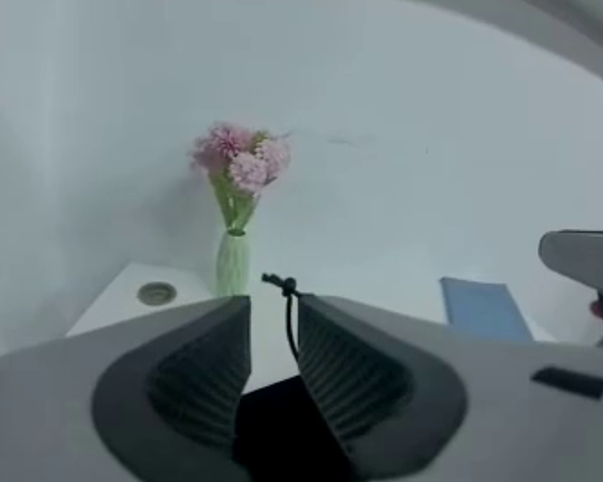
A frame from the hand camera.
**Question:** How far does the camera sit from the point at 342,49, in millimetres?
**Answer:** 350 millimetres

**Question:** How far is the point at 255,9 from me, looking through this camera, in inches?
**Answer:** 12.1 inches

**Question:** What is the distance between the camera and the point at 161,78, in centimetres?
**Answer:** 33.8 centimetres

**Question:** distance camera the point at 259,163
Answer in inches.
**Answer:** 10.6 inches

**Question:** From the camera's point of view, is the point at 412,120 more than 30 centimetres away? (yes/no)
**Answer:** Yes

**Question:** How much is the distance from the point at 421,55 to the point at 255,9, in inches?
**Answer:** 11.2 inches

